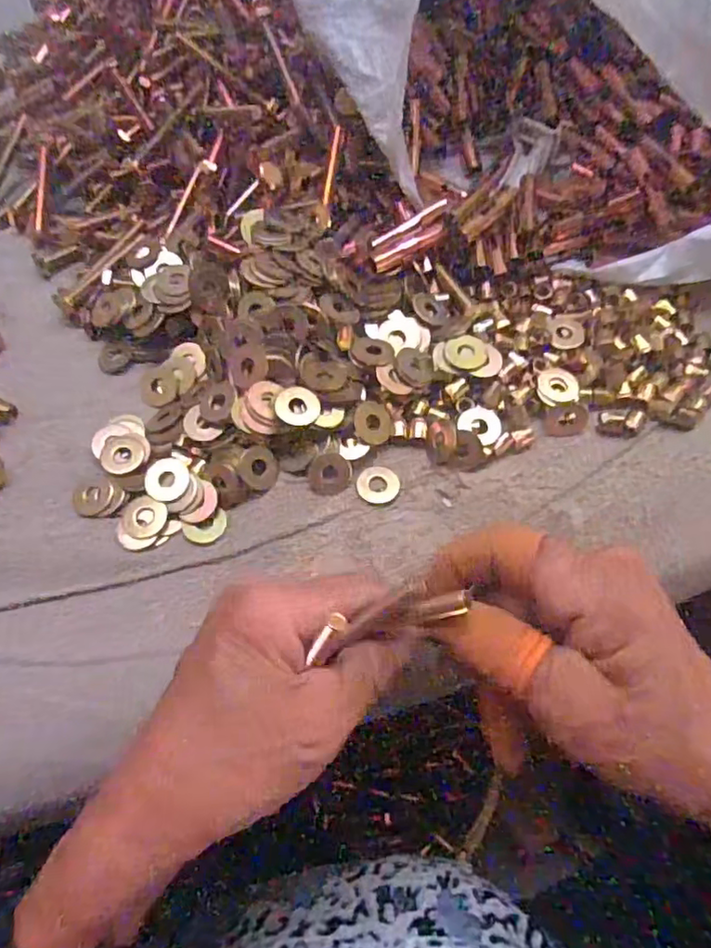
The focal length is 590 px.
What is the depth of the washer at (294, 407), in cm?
27.5
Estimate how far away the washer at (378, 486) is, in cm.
28.6
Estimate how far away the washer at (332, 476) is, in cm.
28.4
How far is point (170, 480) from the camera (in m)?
0.28
